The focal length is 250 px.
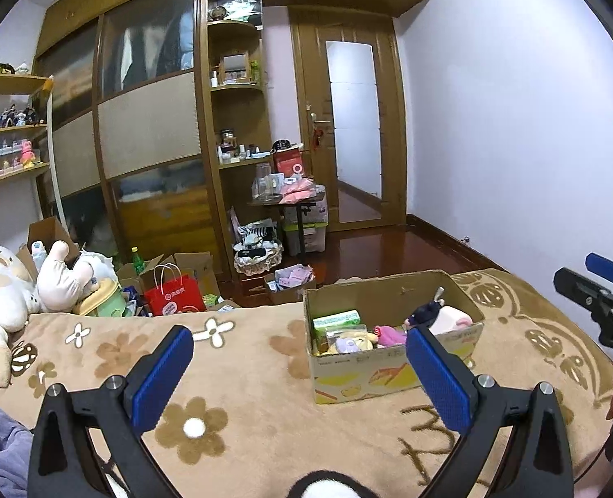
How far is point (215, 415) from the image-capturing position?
0.288 meters

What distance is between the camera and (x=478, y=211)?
4.447 ft

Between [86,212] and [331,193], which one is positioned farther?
[331,193]

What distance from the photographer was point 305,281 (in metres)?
1.262

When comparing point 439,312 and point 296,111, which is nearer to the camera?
point 439,312

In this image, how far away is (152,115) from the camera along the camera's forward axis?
1.037m

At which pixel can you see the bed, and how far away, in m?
(241, 381), 0.352 m

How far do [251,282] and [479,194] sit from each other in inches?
59.09

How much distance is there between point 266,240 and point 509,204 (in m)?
1.460

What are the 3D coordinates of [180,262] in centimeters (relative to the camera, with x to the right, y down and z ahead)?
(-69.8, 7.3, 127.8)

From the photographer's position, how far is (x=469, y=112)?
1191 mm

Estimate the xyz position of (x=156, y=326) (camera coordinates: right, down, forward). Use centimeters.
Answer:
(-33.7, 17.2, 47.8)

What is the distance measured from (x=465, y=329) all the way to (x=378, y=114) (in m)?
2.052

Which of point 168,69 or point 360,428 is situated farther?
point 168,69

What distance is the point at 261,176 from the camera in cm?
128.7

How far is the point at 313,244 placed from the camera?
1.735 meters

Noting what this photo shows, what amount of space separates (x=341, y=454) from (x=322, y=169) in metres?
1.922

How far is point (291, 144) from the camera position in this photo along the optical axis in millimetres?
1780
